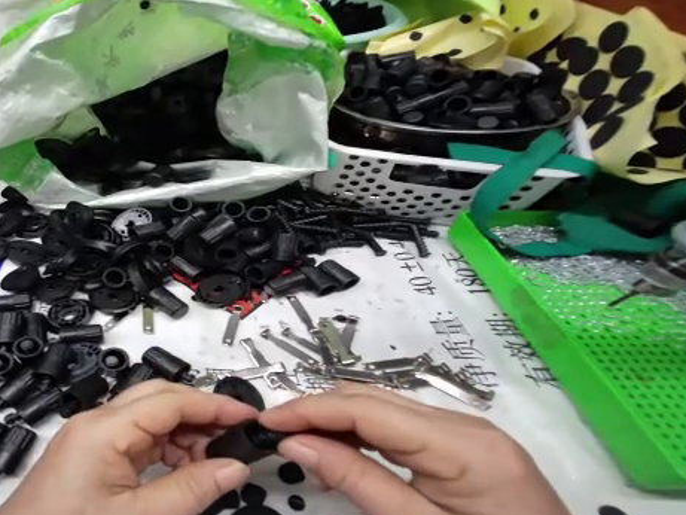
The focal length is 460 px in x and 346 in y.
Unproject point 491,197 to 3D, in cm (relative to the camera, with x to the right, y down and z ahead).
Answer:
(9.8, -6.0, 41.3)

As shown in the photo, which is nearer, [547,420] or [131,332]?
[131,332]

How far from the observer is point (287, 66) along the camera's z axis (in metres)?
0.331

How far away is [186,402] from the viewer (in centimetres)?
19.9

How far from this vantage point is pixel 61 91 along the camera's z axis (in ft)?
0.840

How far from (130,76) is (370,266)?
27.6 centimetres

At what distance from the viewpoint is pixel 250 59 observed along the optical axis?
31.2cm

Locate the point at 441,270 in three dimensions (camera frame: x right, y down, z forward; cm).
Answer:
(7.0, 1.3, 44.2)

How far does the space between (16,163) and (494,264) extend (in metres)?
0.393

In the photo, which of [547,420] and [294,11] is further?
[547,420]

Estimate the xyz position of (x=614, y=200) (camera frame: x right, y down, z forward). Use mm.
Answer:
(196, -62, 491)

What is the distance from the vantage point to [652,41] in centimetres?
50.5

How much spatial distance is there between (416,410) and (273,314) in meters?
0.173

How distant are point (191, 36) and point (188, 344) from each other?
0.975 feet

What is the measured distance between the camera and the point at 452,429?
0.639ft

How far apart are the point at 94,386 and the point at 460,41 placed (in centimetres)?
58.7

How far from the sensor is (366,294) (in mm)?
399

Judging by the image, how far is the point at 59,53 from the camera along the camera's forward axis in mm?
237

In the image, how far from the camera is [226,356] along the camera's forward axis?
0.317 m

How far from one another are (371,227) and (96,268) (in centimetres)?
24.5
